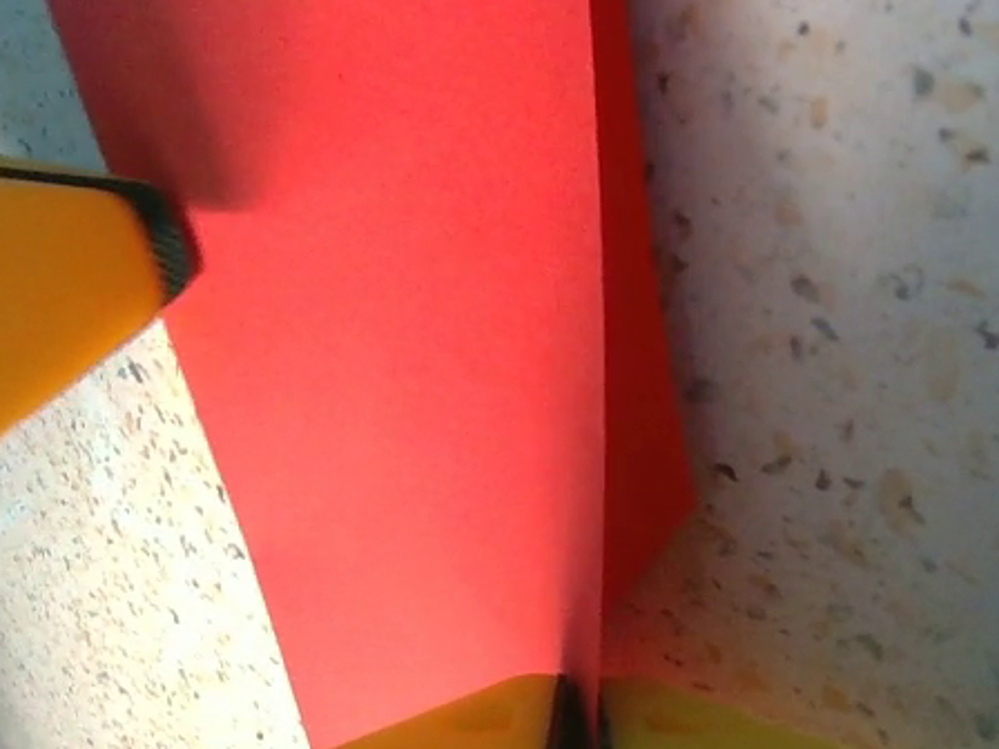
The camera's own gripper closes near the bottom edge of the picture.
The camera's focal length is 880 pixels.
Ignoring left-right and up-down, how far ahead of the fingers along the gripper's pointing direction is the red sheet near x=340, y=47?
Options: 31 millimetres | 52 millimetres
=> 31 millimetres
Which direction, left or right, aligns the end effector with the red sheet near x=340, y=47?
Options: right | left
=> left
